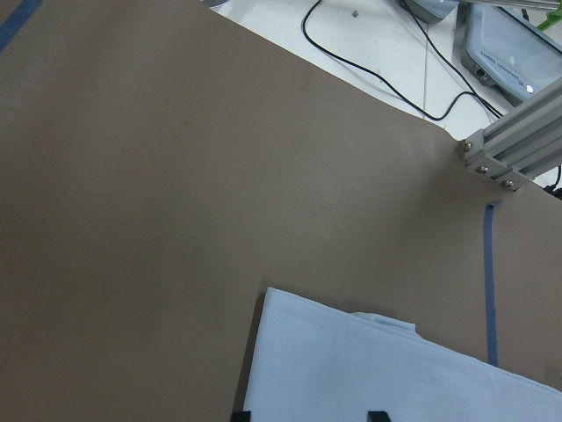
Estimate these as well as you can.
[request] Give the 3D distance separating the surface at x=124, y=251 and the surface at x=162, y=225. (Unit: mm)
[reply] I'd say 27 mm.
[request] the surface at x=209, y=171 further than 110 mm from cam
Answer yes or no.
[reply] Yes.
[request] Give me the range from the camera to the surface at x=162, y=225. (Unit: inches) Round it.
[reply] 10 in.
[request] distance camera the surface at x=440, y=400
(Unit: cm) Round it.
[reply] The surface at x=440, y=400 sits about 28 cm away.
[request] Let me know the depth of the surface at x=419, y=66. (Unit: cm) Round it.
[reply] Roughly 62 cm.
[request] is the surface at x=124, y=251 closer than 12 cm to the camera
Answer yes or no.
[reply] No.
